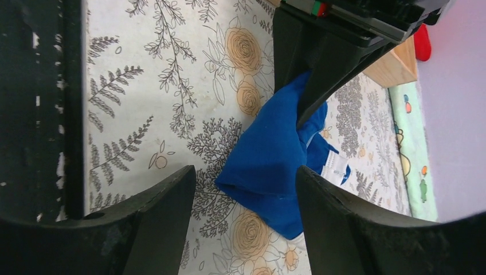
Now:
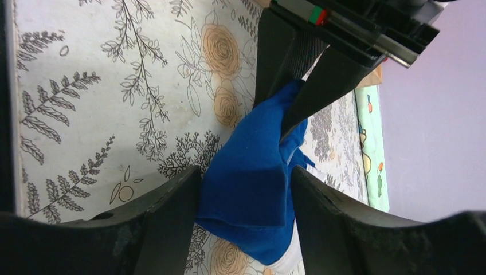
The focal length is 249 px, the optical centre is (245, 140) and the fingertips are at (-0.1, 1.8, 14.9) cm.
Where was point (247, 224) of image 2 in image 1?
[268, 192]
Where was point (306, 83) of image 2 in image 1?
[314, 68]
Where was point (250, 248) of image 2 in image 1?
[273, 220]
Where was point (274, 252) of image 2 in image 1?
[297, 225]
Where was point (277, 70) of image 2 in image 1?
[290, 60]
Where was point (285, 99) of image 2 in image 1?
[299, 86]
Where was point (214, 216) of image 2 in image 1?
[239, 183]
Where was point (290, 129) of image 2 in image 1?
[305, 111]
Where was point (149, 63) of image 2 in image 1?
[181, 60]
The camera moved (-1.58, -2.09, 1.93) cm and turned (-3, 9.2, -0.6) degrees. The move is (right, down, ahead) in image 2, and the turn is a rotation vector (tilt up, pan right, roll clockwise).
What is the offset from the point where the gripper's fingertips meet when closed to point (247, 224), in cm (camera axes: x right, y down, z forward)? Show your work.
In image 1: (268, 192)
Lens distortion: small
Without the rotation = (268, 192) rotated by (3, -9.2, 0.6) degrees = (227, 178)
Shift in y = 178 - 224 = -46 px
Pixels from centre = 178 - 140 = 38 px
Depth = (focal length * move down - pixels from centre * move ahead) / shift = (249 * (-2.09) - 38 * 1.93) / (-46) = (-520.41 - 73.34) / (-46) = -593.75 / (-46) = 12.9 cm
Right of the camera = (x - centre x) * depth / focal length = (247 - 245) * 12.9 / 249 = 0.1 cm
Down from the camera = (y - centre y) * depth / focal length = (224 - 140) * 12.9 / 249 = 4.4 cm
From the fingertips = (right, down, depth) - fingertips = (0.1, 4.4, 12.9) - (-0.1, 1.8, 14.9) = (0.2, 2.6, -2.0) cm
Would closing now pinch that exact spot? maybe
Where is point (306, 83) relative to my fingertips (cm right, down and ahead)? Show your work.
In image 1: (314, 68)
Lens distortion: small
Without the rotation = (314, 68) rotated by (3, -9.2, 0.6) degrees = (274, 57)
Shift in x = 274 - 306 = -32 px
Pixels from centre = 274 - 245 = 29 px
Depth = (focal length * move right - pixels from centre * move ahead) / shift = (249 * (-1.58) - 29 * 1.93) / (-32) = (-393.42 - 55.97) / (-32) = -449.39 / (-32) = 14.0 cm
Right of the camera = (x - centre x) * depth / focal length = (306 - 245) * 14.0 / 249 = 3.4 cm
Down from the camera = (y - centre y) * depth / focal length = (83 - 140) * 14.0 / 249 = -3.2 cm
From the fingertips = (right, down, depth) - fingertips = (3.4, -3.2, 14.0) - (-0.1, 1.8, 14.9) = (3.5, -5.0, -0.9) cm
Would closing now pinch that exact spot? no
